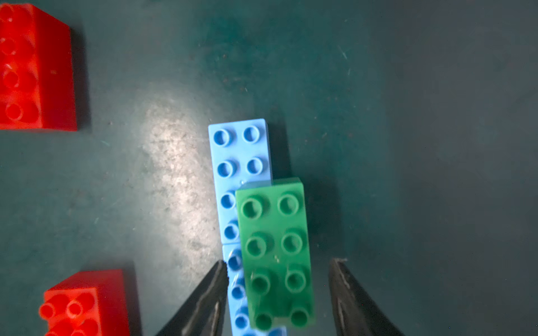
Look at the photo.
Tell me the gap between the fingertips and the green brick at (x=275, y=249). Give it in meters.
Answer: The distance separating the green brick at (x=275, y=249) from the fingertips is 0.016 m.
